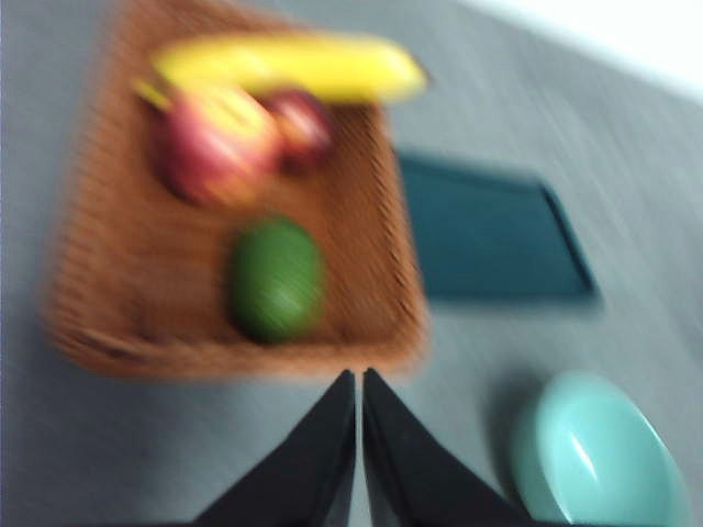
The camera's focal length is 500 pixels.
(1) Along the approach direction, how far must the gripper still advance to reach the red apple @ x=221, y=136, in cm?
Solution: 19.1 cm in the pointing direction.
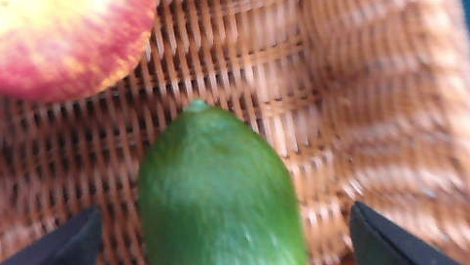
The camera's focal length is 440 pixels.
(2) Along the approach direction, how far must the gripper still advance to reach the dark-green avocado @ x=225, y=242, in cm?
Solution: 0.6 cm in the pointing direction.
